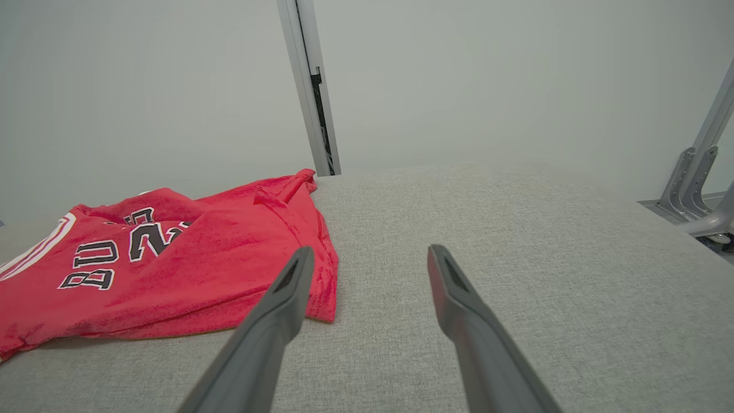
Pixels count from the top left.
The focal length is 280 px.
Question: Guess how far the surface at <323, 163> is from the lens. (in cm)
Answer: About 74.5 cm

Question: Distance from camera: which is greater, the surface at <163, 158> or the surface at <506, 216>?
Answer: The surface at <163, 158>

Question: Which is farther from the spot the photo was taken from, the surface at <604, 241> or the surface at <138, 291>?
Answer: The surface at <604, 241>

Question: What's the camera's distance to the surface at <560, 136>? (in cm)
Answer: About 70.0 cm

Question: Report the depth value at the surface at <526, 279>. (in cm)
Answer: About 22.5 cm

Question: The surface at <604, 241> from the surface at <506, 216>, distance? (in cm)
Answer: About 8.7 cm

